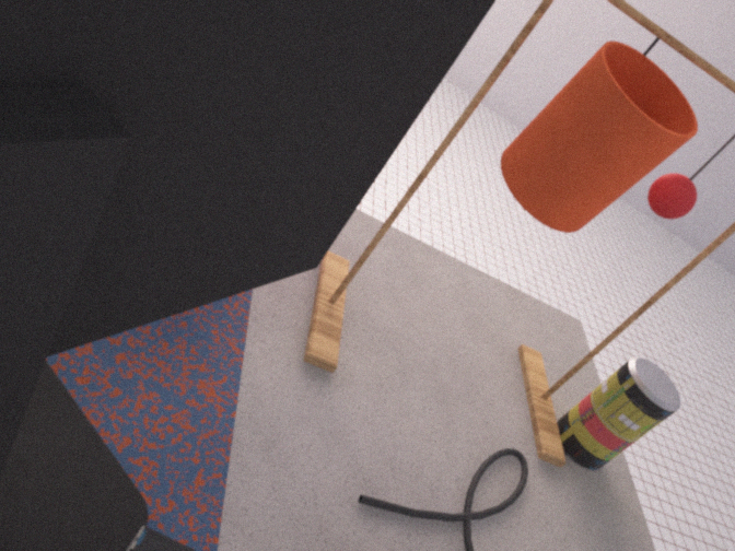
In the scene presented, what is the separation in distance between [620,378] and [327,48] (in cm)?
48.8

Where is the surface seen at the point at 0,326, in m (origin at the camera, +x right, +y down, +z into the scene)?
(-0.133, 0.018, 0.243)

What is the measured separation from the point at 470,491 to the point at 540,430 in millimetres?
141

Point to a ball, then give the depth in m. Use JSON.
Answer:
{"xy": [672, 196], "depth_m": 0.537}

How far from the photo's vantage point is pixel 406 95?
0.384 metres

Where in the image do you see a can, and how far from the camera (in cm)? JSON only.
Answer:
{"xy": [618, 413], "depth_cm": 64.1}

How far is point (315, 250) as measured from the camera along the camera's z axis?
0.469 m

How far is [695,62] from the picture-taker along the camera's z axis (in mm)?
480

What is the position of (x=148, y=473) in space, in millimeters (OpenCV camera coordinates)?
(-146, 132, 443)

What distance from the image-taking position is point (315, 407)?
0.558 meters

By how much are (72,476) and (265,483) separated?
0.132 metres

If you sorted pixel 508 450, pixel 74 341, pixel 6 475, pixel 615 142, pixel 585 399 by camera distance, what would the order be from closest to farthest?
pixel 74 341
pixel 6 475
pixel 615 142
pixel 508 450
pixel 585 399

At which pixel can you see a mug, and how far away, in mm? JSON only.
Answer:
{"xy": [597, 138], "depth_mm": 443}

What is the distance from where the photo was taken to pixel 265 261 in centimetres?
42.5

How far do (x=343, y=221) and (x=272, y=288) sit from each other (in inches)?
7.67

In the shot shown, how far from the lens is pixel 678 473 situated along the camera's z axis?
2096 mm

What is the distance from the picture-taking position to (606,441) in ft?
2.154

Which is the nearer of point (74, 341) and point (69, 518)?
point (74, 341)

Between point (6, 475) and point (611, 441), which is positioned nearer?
point (6, 475)

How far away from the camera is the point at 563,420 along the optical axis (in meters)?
0.699
